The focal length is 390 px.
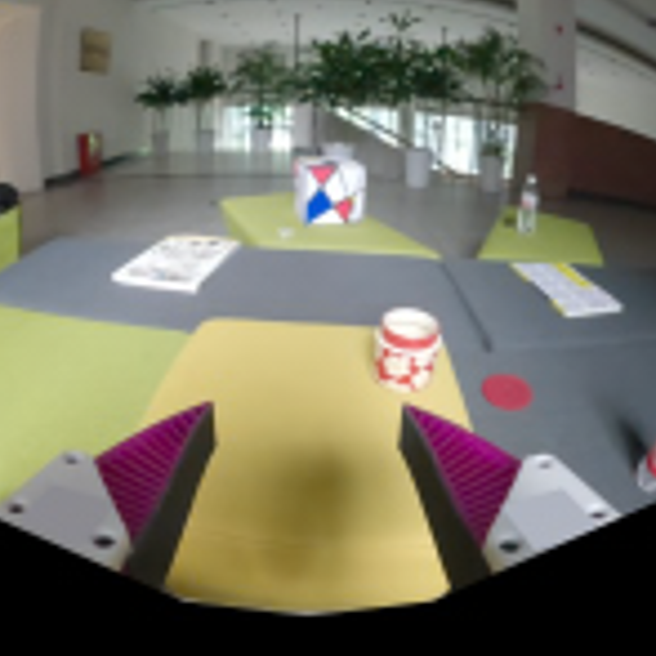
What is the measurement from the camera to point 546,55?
3.260 metres

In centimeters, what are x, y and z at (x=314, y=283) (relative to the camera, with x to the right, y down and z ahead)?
(-3.3, -11.0, 96.3)

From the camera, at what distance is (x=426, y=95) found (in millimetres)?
3588

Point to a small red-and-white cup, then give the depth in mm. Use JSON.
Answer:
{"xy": [408, 341], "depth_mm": 520}

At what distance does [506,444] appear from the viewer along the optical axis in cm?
51.9

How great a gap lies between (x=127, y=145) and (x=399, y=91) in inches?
188.01

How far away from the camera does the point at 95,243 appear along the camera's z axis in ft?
3.717

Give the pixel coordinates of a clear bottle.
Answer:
(524,203)

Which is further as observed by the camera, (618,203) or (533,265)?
(618,203)

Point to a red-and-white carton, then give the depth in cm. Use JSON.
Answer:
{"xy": [332, 189], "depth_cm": 129.4}

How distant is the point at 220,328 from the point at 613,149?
20.061 feet

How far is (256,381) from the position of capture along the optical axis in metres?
0.570

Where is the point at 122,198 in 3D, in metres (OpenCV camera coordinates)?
(-2.044, -1.223, 3.338)

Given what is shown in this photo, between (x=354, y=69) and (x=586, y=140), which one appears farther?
(x=586, y=140)

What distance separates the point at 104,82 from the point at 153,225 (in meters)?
3.929

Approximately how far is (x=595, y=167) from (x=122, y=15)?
7721 mm

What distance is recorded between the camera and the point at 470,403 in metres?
0.600

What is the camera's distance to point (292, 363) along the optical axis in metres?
0.611

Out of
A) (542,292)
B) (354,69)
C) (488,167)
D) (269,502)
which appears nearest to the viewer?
(269,502)

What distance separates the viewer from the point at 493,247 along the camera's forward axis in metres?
1.265

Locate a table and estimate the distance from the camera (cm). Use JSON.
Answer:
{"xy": [301, 502], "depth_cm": 39.5}
